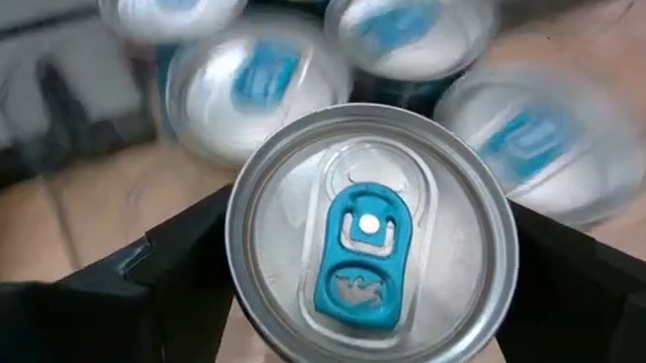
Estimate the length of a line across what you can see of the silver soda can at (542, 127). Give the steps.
Real size ≈ 5.0 cm
Endpoints: (482, 68), (621, 206)
Apparent size = √((621 − 482)² + (206 − 68)²) = 196 px
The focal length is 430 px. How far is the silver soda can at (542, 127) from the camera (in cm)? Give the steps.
Distance from the camera = focal length × real size / apparent size = 430 × 5.0 / 196 = 11.0 cm
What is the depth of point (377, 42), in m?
0.131
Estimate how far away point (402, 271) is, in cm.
7.7
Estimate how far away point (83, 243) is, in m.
0.236
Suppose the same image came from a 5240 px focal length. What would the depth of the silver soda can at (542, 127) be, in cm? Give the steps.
Distance from the camera = focal length × real size / apparent size = 5240 × 5.0 / 196 = 133.7 cm
